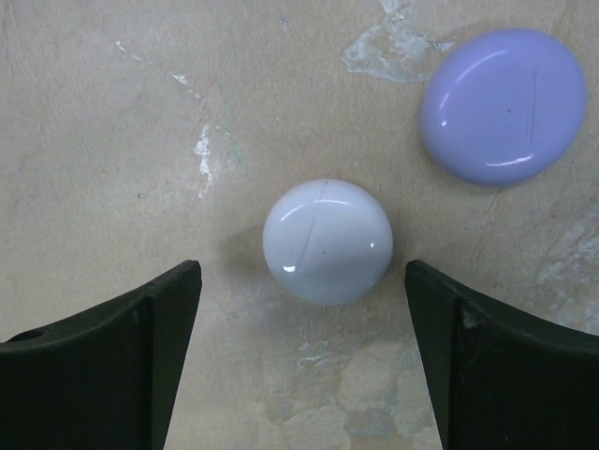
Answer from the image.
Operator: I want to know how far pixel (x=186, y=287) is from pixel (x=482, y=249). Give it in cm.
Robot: Approx. 11.5 cm
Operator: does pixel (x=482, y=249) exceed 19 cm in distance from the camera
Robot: No
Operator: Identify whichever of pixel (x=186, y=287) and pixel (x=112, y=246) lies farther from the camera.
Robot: Pixel (x=112, y=246)
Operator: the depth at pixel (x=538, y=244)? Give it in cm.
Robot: Approx. 14.2 cm
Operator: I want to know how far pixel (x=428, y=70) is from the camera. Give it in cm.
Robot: Approx. 13.1 cm
